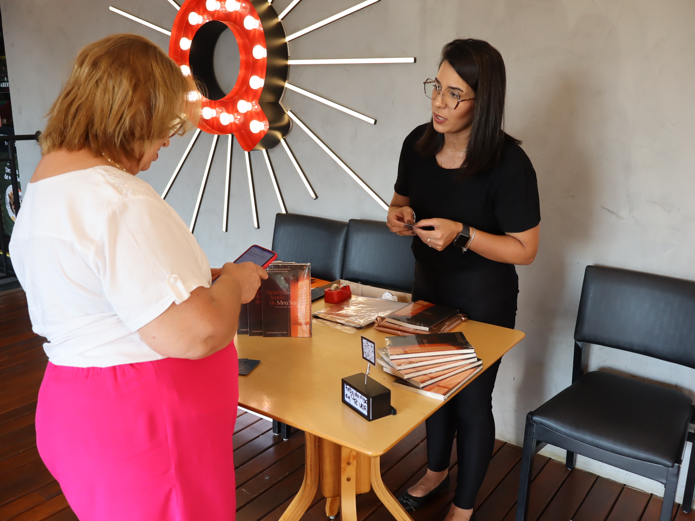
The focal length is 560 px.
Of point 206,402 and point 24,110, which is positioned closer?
point 206,402

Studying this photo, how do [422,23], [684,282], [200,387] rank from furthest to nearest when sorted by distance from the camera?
1. [422,23]
2. [684,282]
3. [200,387]

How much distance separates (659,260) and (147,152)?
1.92 metres

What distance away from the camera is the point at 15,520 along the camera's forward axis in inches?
82.8

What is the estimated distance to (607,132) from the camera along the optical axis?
7.10 ft

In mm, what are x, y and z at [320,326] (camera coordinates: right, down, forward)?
(-90, 218, 1845)

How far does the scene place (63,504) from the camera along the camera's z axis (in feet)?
7.19

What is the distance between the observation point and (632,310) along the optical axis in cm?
210

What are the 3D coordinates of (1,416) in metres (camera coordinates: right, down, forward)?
(-1.73, 0.78, 2.79)

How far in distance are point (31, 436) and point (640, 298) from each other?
274 cm

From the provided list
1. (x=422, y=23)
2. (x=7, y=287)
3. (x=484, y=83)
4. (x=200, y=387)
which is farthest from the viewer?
(x=7, y=287)

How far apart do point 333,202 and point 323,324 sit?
4.26ft

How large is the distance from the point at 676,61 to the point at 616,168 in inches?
16.4

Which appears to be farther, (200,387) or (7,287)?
(7,287)

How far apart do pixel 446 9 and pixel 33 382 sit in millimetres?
2918

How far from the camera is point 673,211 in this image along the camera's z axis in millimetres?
2096

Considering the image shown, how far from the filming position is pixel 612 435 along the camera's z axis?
5.73ft

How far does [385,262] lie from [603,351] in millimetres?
1032

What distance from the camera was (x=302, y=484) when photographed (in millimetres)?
1873

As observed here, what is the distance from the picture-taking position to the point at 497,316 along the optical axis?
75.6 inches

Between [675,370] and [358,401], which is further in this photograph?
[675,370]

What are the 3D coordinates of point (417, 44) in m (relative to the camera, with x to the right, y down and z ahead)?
(0.32, -0.99, 2.56)

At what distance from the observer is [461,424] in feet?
6.25
